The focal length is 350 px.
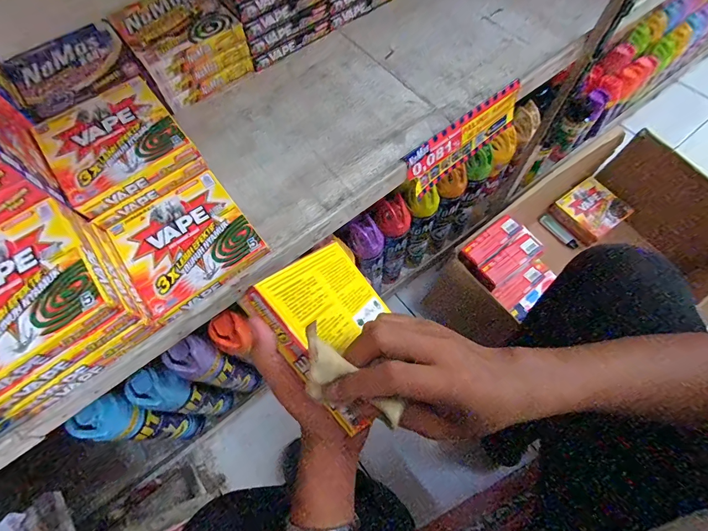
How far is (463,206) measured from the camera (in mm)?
747

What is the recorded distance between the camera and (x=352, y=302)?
1.080ft

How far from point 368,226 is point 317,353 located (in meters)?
0.38

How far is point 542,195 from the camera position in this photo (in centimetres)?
92.0

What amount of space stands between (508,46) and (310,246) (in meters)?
0.42

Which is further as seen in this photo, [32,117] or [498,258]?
[498,258]

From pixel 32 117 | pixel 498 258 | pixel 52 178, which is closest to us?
pixel 52 178

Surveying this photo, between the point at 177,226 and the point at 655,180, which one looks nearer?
the point at 177,226

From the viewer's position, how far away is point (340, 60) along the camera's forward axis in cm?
52.8

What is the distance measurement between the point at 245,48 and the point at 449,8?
352 millimetres

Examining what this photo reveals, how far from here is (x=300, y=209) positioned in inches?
16.85

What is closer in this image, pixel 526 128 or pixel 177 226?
pixel 177 226

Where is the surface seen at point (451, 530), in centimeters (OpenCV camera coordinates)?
(9.1, 24.7, 32.9)

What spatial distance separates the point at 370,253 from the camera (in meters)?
0.61

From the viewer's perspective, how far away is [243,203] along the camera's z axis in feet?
1.42

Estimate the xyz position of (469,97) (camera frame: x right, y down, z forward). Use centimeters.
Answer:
(16.1, -23.4, 48.9)

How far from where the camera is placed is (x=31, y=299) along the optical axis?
0.946 ft

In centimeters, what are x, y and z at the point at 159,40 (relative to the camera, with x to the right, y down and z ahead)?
(-24.8, -28.6, 44.8)

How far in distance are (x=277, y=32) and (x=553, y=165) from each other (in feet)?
2.52

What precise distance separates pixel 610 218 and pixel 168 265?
3.272ft

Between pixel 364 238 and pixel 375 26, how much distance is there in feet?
1.11

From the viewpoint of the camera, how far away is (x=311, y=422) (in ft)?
0.86

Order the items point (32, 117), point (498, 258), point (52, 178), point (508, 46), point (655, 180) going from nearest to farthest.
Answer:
point (52, 178) < point (32, 117) < point (508, 46) < point (498, 258) < point (655, 180)
